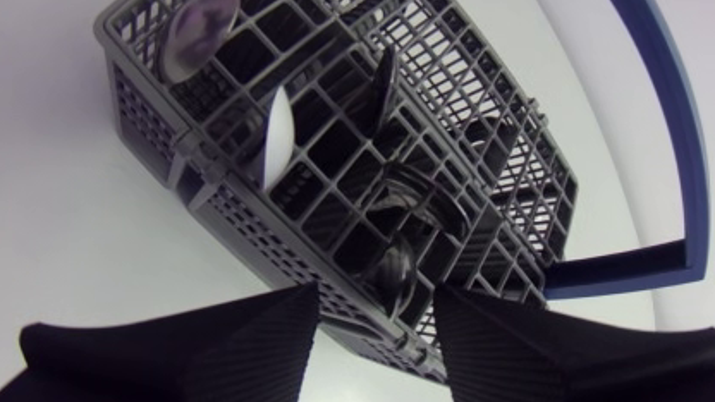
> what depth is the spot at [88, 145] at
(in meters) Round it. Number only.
0.18
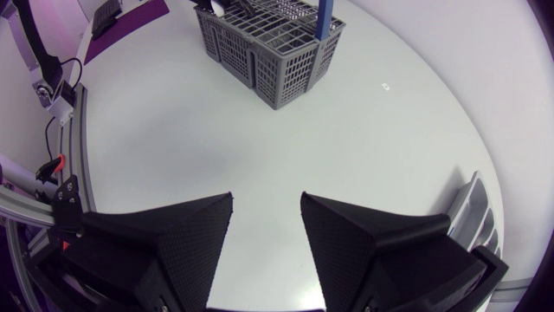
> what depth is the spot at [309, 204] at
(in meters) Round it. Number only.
0.11
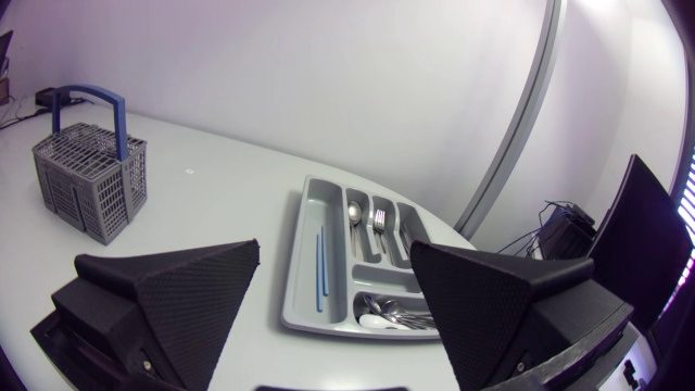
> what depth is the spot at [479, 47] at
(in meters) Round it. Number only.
0.65
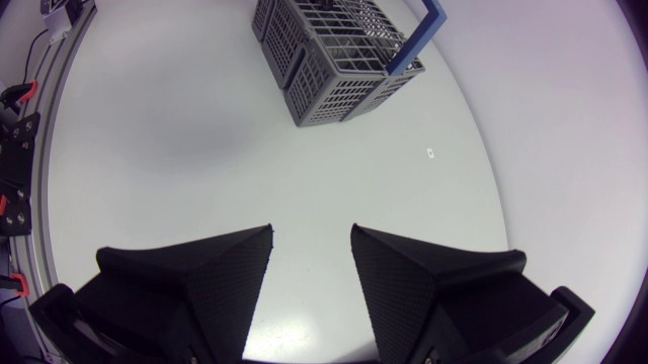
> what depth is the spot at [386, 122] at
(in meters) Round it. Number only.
0.36
